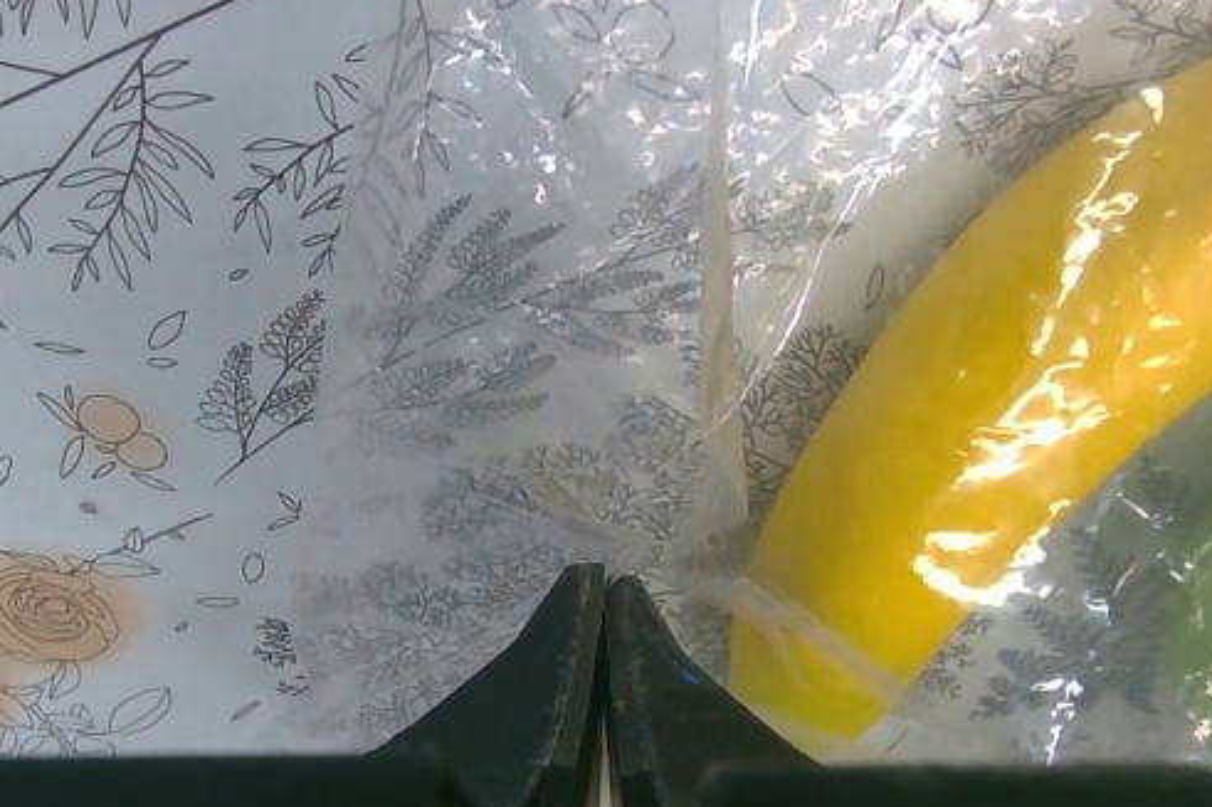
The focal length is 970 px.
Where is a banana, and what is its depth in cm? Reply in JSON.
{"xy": [1077, 344], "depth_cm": 11.9}
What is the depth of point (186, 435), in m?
0.164
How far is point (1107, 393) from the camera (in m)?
0.121
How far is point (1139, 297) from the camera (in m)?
0.115
